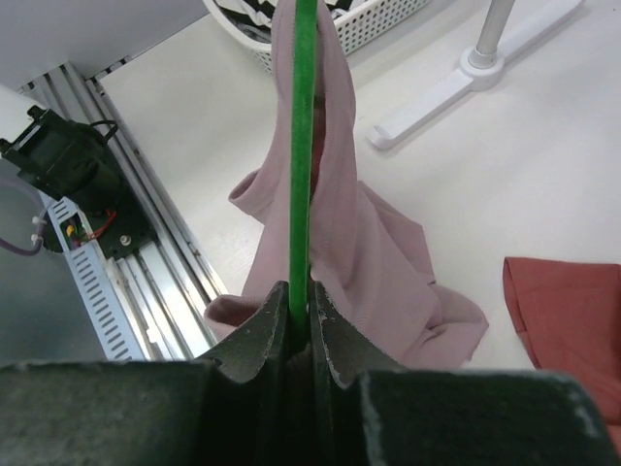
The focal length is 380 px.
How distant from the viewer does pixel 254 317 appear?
0.339 feet

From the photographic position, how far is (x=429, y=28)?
0.565 meters

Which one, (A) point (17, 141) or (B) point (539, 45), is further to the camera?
(B) point (539, 45)

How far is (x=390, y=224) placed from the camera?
442mm

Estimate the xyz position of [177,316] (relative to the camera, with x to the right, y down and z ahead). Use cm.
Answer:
(-15.7, 9.5, 44.7)

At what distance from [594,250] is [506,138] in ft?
0.547

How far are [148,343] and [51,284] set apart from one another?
166 millimetres

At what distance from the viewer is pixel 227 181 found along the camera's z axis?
0.512 metres

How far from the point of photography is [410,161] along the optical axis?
48.4cm

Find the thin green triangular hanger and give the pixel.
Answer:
[303, 146]

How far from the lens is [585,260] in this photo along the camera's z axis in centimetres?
40.6

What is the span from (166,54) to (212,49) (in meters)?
0.082

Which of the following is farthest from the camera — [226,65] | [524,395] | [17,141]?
[226,65]

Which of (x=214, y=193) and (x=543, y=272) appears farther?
(x=214, y=193)

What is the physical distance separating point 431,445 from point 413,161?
0.482 m

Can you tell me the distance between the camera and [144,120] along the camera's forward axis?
1.892 feet

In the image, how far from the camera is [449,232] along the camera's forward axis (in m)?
0.441

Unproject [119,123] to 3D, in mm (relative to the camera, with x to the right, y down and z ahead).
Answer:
(-296, -175, 586)
